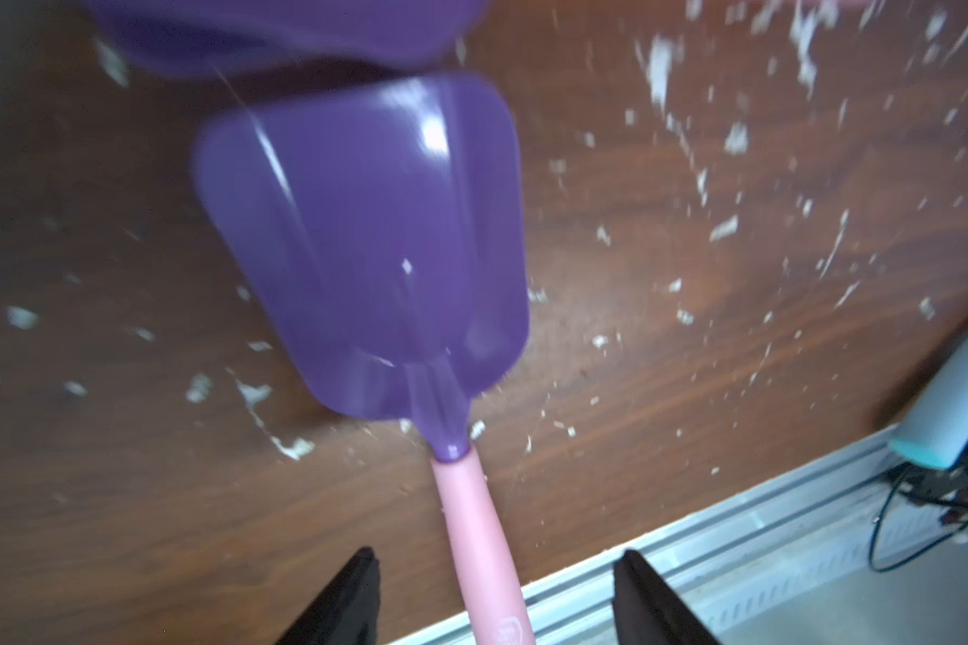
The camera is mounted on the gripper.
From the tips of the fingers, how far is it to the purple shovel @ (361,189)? 96 millimetres
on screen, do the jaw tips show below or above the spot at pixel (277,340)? below
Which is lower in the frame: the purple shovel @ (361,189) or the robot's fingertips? the robot's fingertips
